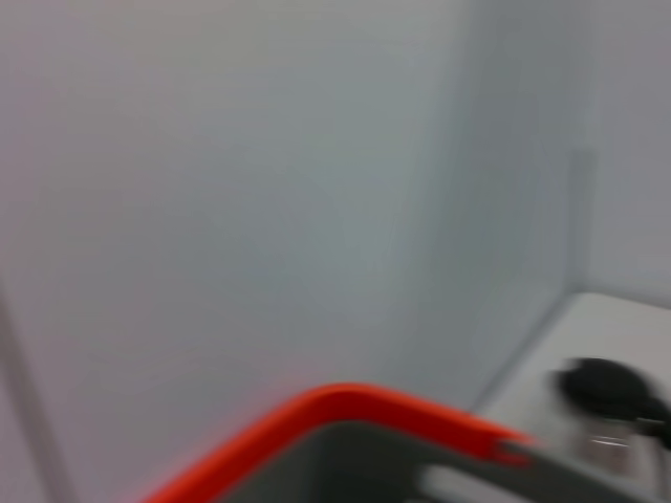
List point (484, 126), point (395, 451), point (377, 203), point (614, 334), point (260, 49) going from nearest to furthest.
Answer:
point (260, 49) < point (395, 451) < point (377, 203) < point (484, 126) < point (614, 334)

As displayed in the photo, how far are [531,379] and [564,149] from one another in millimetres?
291

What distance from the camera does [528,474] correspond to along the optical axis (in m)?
0.36

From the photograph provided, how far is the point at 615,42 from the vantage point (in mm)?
772

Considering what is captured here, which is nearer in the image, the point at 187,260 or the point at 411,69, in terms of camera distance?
the point at 187,260

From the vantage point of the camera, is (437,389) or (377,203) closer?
(377,203)

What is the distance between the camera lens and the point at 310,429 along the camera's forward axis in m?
0.41

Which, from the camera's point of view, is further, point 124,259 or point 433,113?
point 433,113

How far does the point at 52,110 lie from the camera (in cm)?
26.6

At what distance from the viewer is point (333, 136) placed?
418 millimetres

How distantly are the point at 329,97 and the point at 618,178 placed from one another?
0.57m

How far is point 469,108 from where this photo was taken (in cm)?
57.1

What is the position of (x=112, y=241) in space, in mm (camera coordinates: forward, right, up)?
(298, -100, 7)

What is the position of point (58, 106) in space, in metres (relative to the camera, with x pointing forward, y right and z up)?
(0.268, -0.112, 0.062)

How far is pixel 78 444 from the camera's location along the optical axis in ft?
1.00

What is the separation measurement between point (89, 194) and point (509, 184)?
492mm

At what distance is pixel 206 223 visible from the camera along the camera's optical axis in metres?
0.34

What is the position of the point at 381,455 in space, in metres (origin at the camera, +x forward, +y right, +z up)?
(0.416, 0.034, -0.130)

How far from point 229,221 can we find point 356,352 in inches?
6.94

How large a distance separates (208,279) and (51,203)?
0.10 metres

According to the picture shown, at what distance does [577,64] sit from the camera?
0.78 meters

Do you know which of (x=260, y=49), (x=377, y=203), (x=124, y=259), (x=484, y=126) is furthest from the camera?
(x=484, y=126)

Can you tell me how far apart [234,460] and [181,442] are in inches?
1.40
